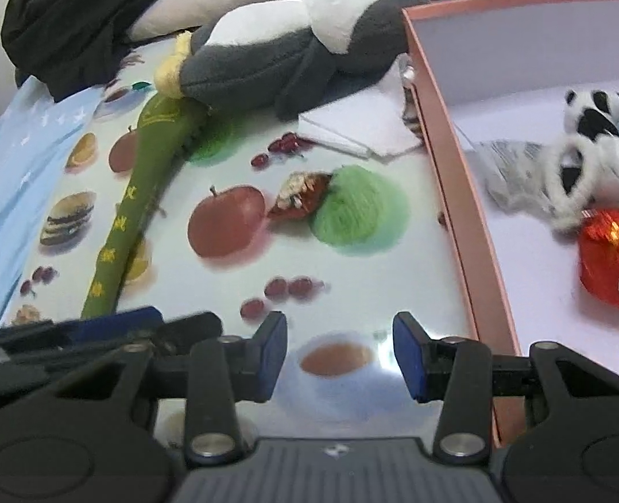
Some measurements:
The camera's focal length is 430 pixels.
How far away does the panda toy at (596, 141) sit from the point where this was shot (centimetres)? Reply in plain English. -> Seen from the camera, the panda toy at (596, 141) lies at a depth of 28 centimetres.
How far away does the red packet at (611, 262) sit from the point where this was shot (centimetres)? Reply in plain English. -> Seen from the camera, the red packet at (611, 262) lies at a depth of 25 centimetres.
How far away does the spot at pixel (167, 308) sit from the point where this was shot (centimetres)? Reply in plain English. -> Seen from the camera, the spot at pixel (167, 308) lies at a depth of 37 centimetres.
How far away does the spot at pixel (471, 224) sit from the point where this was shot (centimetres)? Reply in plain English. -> Seen from the camera, the spot at pixel (471, 224) lies at a depth of 22 centimetres.
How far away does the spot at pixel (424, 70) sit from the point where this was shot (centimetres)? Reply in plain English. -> Seen from the camera, the spot at pixel (424, 70) lies at a depth of 29 centimetres.
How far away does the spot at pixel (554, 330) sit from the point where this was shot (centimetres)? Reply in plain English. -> Seen from the camera, the spot at pixel (554, 330) lies at a depth of 26 centimetres.
